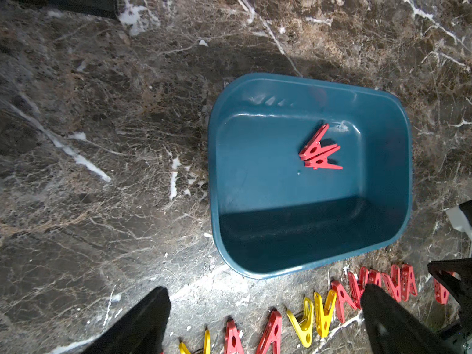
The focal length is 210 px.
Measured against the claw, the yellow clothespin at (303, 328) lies right.
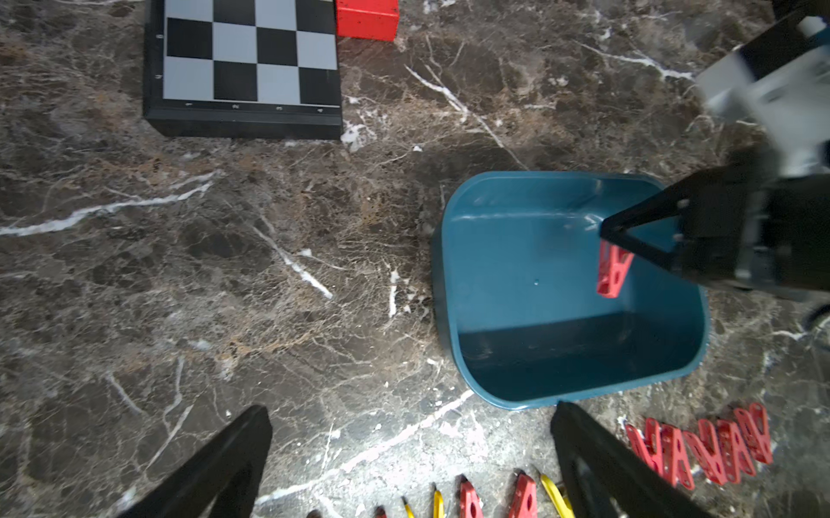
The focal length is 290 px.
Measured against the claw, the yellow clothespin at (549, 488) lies right.
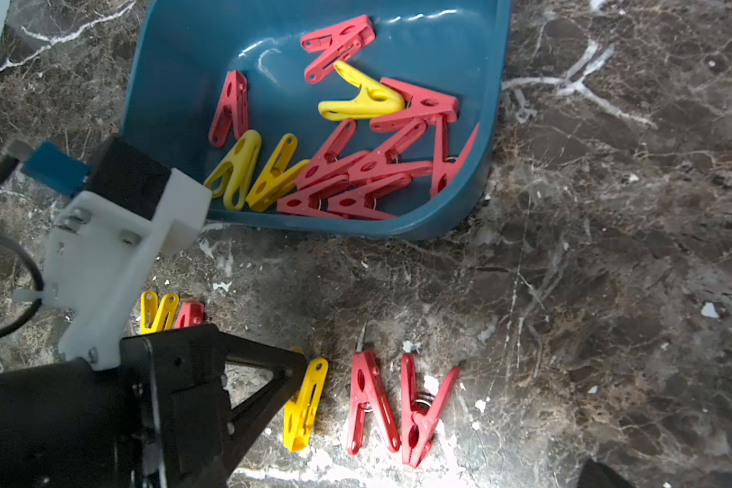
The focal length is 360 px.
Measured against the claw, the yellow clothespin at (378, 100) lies left.
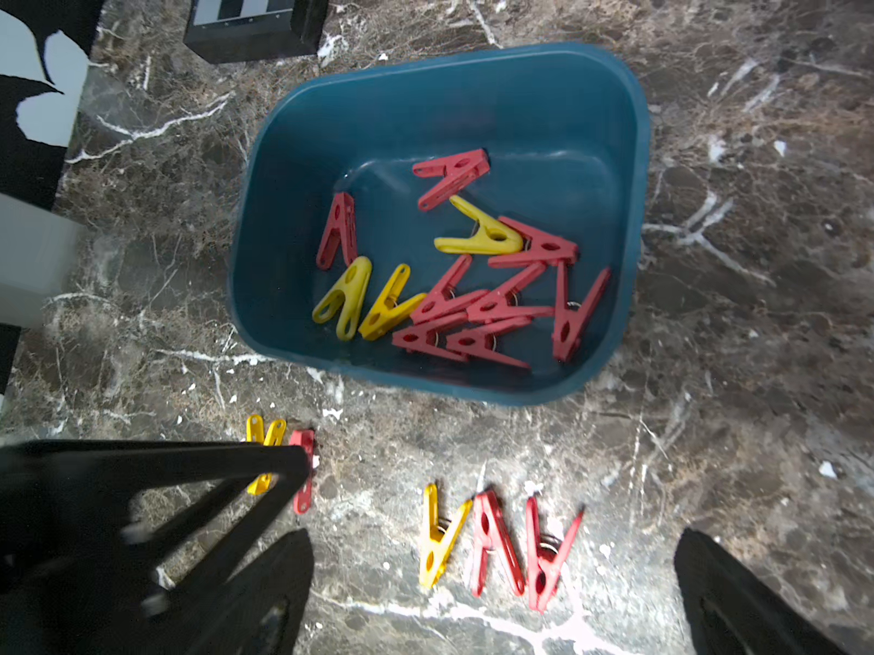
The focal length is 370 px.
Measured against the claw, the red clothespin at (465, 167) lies left.
